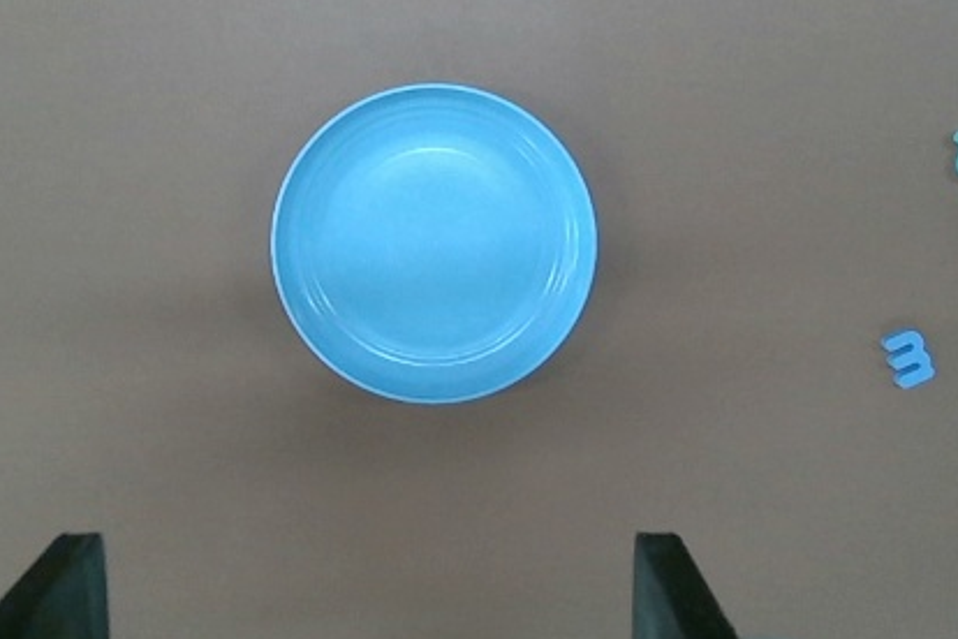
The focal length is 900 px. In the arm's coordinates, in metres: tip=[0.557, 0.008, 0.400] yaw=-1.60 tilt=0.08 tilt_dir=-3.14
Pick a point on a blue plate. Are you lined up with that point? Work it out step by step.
Blue plate: pixel (433, 221)
Spot straight below the gripper: (410, 206)
Gap right in the picture: about 0.014 m
Gap up in the picture: about -0.010 m
Picture right, in the arm's axes = (cos(yaw), sin(yaw)) = (cos(-1.60), sin(-1.60)) = (-0.029, -1.000)
Picture up, in the arm's axes = (-sin(yaw), cos(yaw)) = (1.000, -0.029)
Move = gap right * picture right + gap up * picture up = 0.014 * (-0.029, -1.000) + (-0.010) * (1.000, -0.029) = (-0.010, -0.014) m
Goal = tip + move = (0.557, 0.008) + (-0.010, -0.014) = (0.547, -0.006) m
Length of the move = sqrt((-0.010)^2 + (-0.014)^2) = 0.017 m
Lined up (within 0.02 m)? 0.017 < 0.02, so yes
